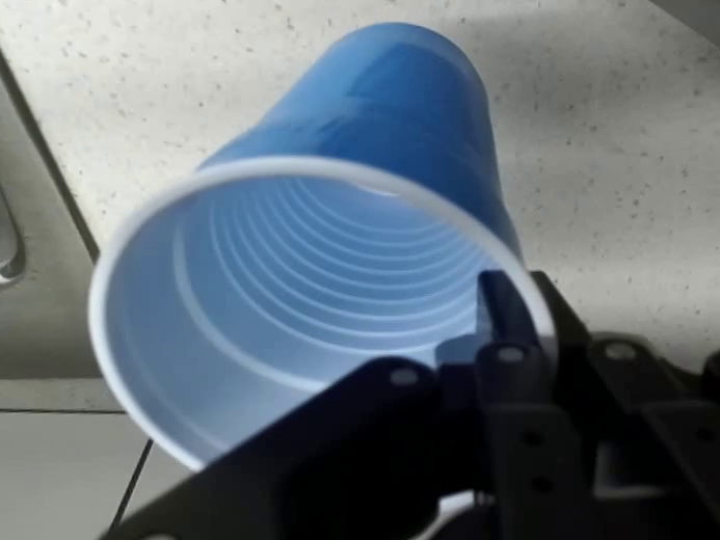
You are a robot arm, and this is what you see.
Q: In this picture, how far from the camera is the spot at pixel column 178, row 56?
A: 12.6 in
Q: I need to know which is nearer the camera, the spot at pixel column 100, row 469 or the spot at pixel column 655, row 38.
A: the spot at pixel column 655, row 38
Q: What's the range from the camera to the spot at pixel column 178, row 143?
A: 13.7 in
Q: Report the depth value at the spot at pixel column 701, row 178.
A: 12.6 in
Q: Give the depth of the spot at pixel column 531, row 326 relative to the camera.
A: 5.4 in
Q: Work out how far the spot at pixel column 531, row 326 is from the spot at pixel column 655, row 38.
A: 7.6 in
